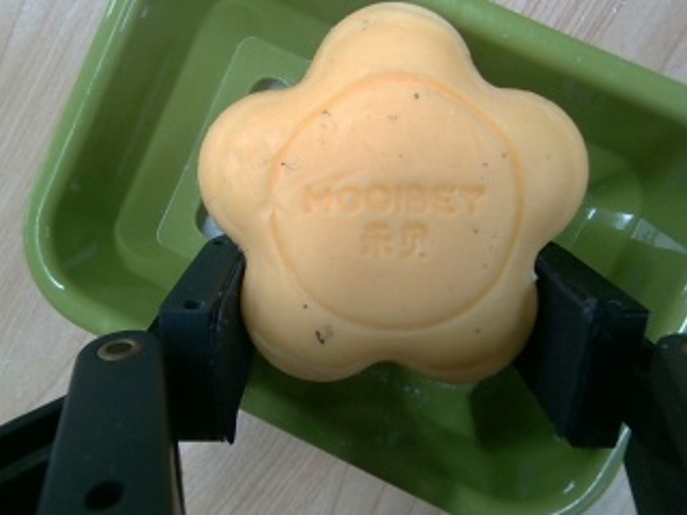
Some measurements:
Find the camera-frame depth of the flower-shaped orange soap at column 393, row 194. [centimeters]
Roughly 6.2 centimeters from the viewpoint.
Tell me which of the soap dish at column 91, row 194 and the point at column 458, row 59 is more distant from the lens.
The more distant is the soap dish at column 91, row 194.
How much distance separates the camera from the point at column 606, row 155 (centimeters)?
Approximately 10.2 centimeters.
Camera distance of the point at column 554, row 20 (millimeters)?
Its depth is about 119 millimeters.
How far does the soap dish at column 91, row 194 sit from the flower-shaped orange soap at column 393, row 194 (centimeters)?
7.1 centimeters
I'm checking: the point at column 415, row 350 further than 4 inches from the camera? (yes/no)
No
